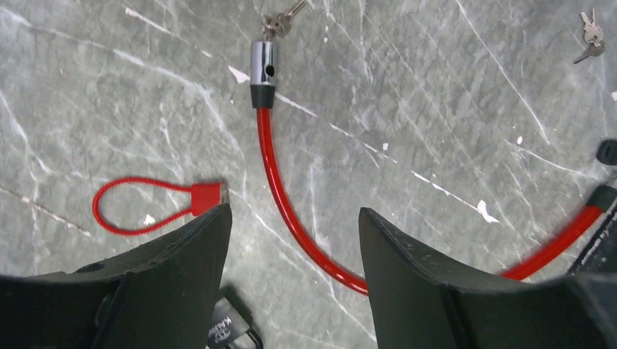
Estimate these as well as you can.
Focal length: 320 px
the small key near (594, 51) lateral side - Right
end effector to the small key near (594, 51) axial - 0.22 metres
